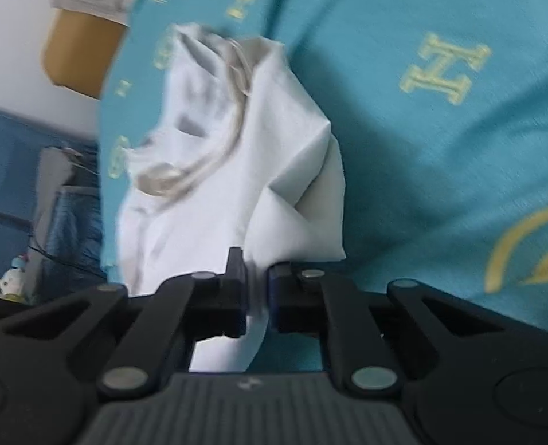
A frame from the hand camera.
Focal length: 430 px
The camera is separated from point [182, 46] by 36.5 centimeters.
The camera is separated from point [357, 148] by 24.6 centimeters.
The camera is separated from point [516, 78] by 16.8 centimeters.
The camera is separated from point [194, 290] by 9.8 centimeters.
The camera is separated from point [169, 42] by 58.8 centimeters.
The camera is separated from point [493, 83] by 18.3 centimeters.
